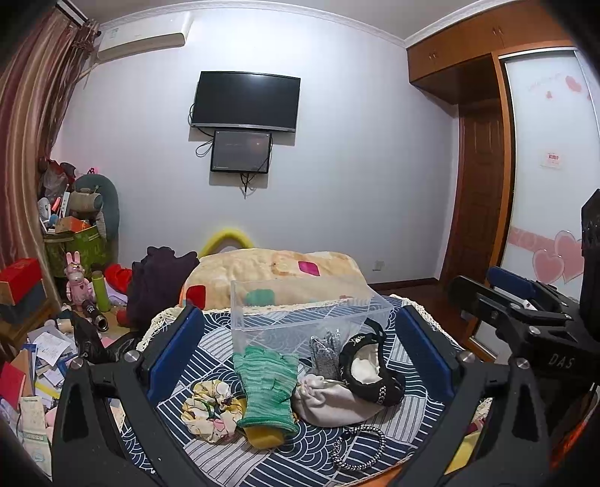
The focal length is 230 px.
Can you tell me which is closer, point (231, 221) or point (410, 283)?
point (231, 221)

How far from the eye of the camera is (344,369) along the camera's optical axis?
0.24 m

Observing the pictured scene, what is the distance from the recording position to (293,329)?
0.30m

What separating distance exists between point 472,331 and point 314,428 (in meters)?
1.50

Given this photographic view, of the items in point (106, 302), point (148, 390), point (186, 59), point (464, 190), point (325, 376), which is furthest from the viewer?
point (464, 190)

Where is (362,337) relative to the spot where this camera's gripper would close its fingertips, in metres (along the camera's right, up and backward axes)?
(0.083, -0.093, -0.154)

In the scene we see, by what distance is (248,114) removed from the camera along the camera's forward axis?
53.09 inches

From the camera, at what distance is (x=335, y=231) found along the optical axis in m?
1.81

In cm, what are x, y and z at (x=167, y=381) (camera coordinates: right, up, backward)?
(-5.3, -5.5, -6.8)

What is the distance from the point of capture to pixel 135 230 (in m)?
1.40

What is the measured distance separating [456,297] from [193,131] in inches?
66.54

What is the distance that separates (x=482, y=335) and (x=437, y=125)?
1.94 meters

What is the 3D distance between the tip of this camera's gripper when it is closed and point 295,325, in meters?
0.18

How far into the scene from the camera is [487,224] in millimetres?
1540

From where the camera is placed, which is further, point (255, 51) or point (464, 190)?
point (464, 190)

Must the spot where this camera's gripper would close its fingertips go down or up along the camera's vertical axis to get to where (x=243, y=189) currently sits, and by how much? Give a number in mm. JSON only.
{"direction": "up", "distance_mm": 402}

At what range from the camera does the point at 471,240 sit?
1738 mm

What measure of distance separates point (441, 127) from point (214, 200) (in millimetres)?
2240

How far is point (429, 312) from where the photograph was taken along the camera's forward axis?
65.73 inches

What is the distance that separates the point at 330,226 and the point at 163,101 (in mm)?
1615

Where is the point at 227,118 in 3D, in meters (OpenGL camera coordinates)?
(-0.490, 0.823, -1.321)

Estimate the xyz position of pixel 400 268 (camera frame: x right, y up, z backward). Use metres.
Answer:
(0.969, -0.251, -2.092)

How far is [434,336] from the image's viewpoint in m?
0.08

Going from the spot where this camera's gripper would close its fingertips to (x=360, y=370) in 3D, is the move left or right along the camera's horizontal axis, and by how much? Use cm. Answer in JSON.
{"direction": "right", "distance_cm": 7.1}

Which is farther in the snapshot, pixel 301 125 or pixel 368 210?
pixel 368 210

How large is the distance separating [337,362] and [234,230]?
4.742 ft

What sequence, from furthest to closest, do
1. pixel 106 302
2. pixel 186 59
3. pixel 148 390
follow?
pixel 186 59, pixel 106 302, pixel 148 390
